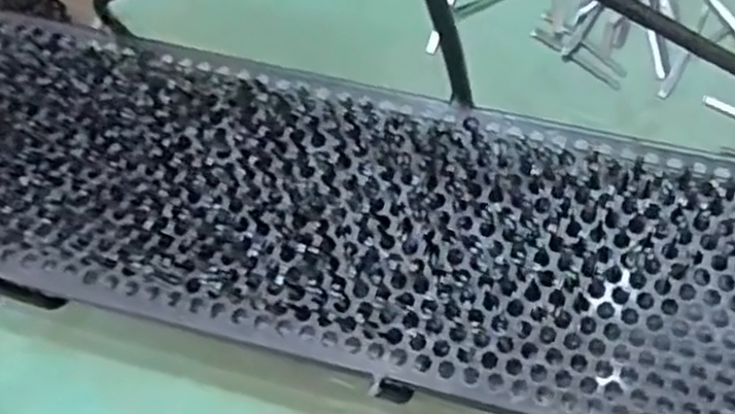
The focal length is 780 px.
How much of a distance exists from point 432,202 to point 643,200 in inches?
4.11

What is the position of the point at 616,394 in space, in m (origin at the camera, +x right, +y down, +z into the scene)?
(0.112, 0.085, 0.336)

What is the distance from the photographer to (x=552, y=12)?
1.556 feet

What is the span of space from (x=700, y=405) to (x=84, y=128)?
0.342 meters

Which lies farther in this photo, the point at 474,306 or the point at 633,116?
the point at 633,116

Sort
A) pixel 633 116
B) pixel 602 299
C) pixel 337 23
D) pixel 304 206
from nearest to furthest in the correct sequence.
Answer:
1. pixel 602 299
2. pixel 304 206
3. pixel 633 116
4. pixel 337 23

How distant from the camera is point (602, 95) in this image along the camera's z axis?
0.458m

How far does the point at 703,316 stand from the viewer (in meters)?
0.334

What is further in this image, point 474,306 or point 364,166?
point 364,166

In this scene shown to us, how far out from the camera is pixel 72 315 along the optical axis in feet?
1.659

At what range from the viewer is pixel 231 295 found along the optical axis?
40.1cm

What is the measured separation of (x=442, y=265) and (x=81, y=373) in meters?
0.229

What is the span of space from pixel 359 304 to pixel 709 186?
0.178 meters

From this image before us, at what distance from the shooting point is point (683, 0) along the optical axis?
0.457 metres

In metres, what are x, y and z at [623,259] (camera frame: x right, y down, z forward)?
(0.121, 0.025, 0.351)

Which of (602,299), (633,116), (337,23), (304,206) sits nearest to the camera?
(602,299)

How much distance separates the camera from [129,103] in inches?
17.49

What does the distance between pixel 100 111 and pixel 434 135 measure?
7.03 inches

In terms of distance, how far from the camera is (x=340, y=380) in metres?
0.438

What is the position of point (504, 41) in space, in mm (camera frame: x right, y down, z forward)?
(87, -104, 479)

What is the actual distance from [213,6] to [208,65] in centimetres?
6.9

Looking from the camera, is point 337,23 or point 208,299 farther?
point 337,23

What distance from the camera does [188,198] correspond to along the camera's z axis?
1.381 feet
